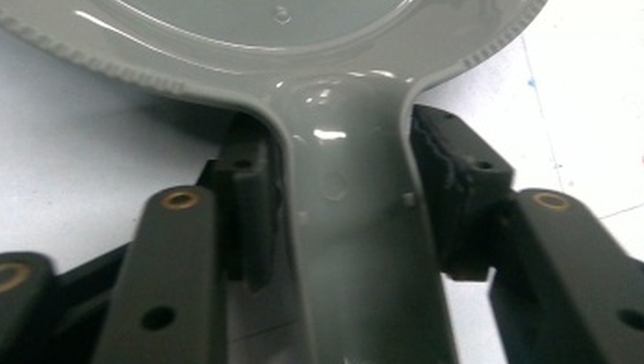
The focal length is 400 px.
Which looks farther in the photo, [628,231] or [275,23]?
[628,231]

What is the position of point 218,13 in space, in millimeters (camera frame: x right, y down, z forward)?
(-26, -43, 101)

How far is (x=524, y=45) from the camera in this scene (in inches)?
5.26

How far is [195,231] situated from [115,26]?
0.184 feet

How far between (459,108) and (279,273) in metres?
0.074

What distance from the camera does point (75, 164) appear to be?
9.6 centimetres

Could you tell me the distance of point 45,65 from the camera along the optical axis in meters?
0.097

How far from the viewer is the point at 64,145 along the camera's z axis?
0.096 m

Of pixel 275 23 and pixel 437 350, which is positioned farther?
pixel 275 23

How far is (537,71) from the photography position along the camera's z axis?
13.4 cm

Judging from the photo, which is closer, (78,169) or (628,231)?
(78,169)

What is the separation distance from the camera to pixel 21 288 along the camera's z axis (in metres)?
0.054

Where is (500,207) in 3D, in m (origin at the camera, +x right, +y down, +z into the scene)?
(0.035, 0.005, 0.080)

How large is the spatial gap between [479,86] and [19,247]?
0.437 ft

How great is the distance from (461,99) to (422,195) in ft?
0.160

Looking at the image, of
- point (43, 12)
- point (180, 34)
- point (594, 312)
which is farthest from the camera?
point (180, 34)

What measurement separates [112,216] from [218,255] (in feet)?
0.156

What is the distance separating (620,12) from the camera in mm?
145

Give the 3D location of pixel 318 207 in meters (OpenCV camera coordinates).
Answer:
(-0.001, 0.006, 0.090)

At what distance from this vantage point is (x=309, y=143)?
9.5 centimetres

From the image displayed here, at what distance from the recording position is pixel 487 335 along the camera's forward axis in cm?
12.1

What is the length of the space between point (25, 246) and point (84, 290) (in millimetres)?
40

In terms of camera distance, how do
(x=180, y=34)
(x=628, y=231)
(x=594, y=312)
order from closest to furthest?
(x=594, y=312) < (x=180, y=34) < (x=628, y=231)
